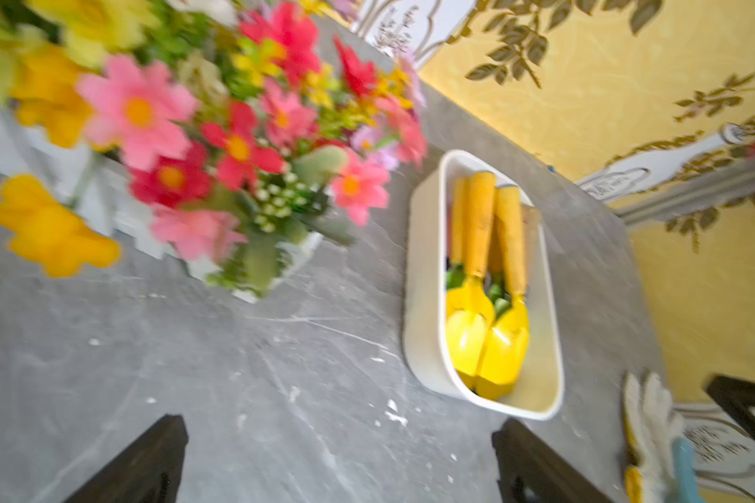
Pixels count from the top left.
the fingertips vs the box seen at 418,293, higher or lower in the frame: lower
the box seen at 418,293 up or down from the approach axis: down
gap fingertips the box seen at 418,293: 22.7 centimetres
